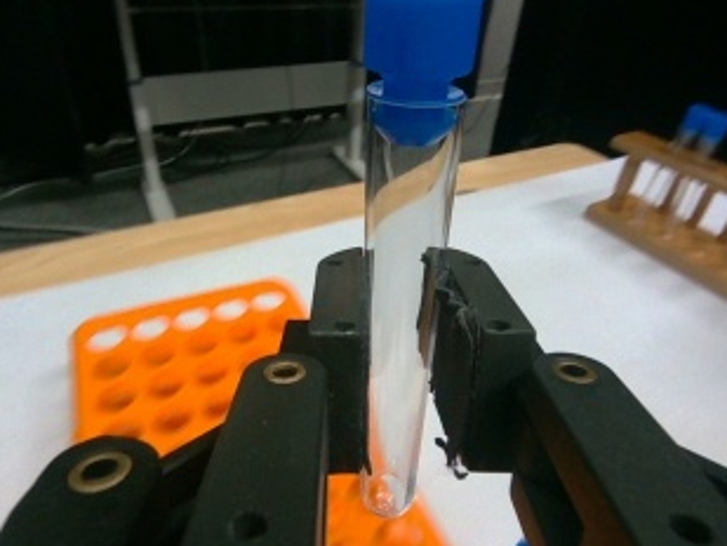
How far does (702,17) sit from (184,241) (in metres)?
1.134

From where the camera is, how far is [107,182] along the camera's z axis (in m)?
1.790

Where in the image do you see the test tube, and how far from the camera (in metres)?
(405,285), 0.079 metres

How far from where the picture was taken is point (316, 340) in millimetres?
79

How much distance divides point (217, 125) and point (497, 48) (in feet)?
4.955

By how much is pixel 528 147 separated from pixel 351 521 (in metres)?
1.507

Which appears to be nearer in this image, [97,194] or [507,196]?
[507,196]

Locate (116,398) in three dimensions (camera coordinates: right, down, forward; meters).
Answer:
(-0.118, 0.060, 0.239)

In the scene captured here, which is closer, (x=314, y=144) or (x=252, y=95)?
(x=252, y=95)

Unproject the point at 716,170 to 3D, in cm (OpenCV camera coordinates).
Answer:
(28.2, -8.2, 41.4)

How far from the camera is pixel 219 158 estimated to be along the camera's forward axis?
78.94 inches

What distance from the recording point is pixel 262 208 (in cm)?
52.6

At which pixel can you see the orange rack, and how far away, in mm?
(170,370), 256 mm

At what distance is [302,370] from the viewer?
7.3 centimetres

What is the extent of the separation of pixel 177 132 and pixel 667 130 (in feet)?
5.735

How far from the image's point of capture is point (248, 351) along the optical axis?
270 mm

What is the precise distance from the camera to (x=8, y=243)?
1.463m

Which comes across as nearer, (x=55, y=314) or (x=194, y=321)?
(x=194, y=321)

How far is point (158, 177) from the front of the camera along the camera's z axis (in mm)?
1682
